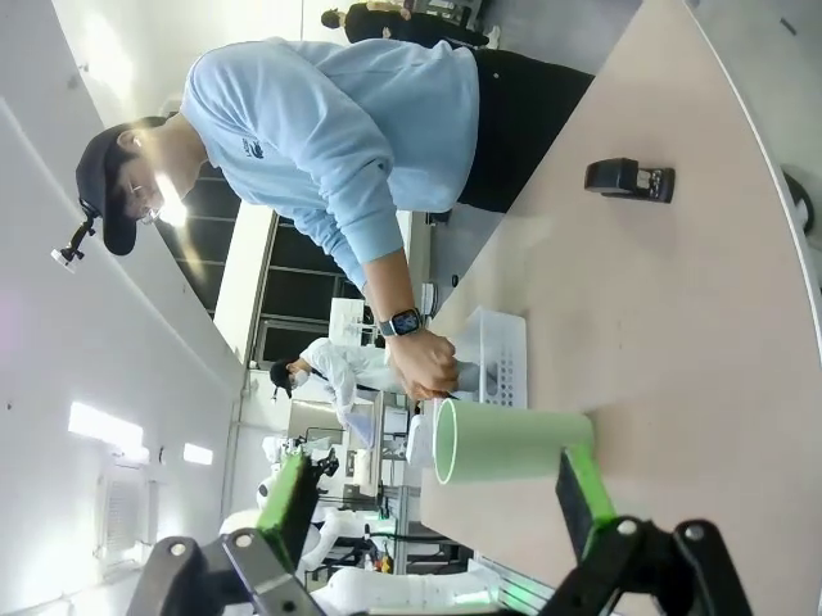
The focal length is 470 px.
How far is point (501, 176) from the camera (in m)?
0.804
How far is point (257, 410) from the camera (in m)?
5.412
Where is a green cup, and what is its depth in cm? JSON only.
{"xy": [483, 442], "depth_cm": 42.5}
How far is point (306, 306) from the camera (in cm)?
603.6
